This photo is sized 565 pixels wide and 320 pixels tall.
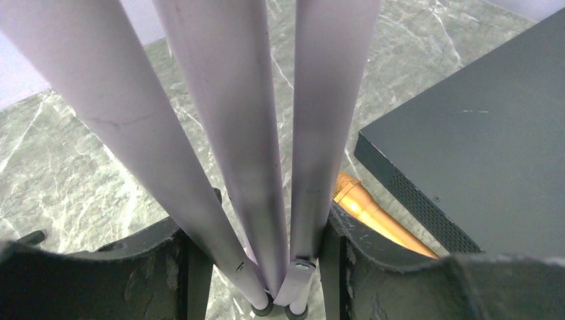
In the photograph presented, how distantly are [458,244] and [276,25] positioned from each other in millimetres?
428

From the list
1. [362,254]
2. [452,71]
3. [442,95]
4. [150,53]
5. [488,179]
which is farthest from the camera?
[150,53]

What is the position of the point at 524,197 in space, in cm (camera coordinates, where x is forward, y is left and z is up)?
(25.3, -21.6, -3.1)

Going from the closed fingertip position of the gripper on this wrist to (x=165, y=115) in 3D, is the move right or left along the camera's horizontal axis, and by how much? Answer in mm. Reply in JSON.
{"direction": "left", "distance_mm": 19}

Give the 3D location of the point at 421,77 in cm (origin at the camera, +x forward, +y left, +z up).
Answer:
(40.4, -19.8, 11.9)

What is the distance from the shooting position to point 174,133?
0.067 meters

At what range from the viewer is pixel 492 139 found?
0.287 metres

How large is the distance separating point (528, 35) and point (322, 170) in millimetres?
452

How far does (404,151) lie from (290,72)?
216mm

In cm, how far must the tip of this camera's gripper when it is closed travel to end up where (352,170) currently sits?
20.0

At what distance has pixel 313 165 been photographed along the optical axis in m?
0.085

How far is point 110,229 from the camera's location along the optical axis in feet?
1.010

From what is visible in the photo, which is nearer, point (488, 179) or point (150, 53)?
point (488, 179)

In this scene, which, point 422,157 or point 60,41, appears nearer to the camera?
point 60,41

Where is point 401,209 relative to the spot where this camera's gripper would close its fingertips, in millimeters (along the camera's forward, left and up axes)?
(151, -131, -32)

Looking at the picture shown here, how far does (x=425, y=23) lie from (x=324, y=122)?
0.514m

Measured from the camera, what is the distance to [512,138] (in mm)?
287

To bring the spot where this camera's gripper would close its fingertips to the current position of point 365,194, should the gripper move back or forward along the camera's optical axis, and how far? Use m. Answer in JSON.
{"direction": "forward", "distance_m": 0.119}

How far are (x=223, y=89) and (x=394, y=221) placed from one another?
0.765 ft

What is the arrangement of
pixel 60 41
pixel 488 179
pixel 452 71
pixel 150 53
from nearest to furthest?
pixel 60 41, pixel 488 179, pixel 452 71, pixel 150 53

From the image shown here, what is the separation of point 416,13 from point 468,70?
0.207 meters

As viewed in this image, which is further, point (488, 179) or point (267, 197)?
point (488, 179)

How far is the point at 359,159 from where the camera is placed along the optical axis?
333mm

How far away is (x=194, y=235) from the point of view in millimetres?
94

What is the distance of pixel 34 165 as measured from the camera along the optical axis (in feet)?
1.187

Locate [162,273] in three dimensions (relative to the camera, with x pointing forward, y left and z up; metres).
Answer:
(0.084, 0.035, -0.033)

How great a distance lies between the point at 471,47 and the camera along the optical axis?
1.421 ft
